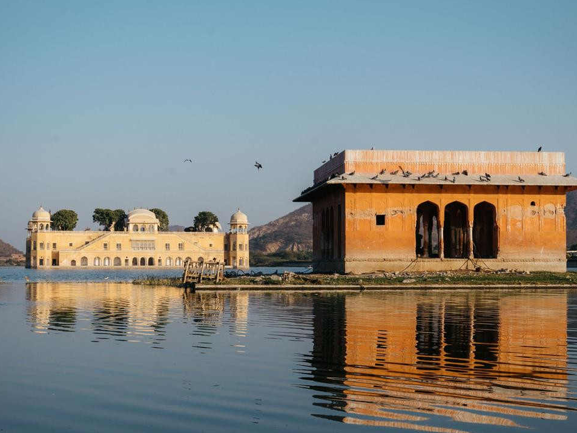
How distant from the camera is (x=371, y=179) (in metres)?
43.6

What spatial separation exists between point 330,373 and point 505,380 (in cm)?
248

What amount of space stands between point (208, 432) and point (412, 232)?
36.6 meters

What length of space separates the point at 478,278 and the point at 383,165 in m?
9.55

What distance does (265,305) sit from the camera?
25.7m

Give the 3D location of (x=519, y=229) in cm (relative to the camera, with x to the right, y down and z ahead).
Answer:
(1319, 73, 4521)

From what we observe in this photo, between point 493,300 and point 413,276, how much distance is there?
1247 cm

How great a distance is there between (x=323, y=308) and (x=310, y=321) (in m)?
4.41

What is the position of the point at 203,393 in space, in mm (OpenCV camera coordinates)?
(-1101, 2281, 10226)

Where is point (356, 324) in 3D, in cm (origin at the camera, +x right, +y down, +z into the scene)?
(160, 254, 1868)

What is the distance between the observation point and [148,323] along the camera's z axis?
19818 millimetres

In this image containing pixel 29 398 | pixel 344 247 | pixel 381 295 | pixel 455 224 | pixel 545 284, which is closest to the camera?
pixel 29 398

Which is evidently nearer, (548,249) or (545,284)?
(545,284)

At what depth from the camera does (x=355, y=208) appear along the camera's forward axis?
43.9 meters

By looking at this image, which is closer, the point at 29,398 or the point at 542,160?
the point at 29,398

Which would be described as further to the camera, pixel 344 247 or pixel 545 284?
pixel 344 247

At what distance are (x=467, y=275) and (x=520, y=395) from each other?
3076 cm

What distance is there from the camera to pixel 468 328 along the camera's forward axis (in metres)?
17.9

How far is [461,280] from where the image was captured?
3795 centimetres

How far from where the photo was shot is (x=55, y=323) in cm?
2033

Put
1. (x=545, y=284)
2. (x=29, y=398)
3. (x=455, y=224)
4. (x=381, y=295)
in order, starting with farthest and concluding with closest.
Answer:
(x=455, y=224) > (x=545, y=284) > (x=381, y=295) > (x=29, y=398)

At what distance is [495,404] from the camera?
9.29 m

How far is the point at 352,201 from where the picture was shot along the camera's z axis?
43.9m
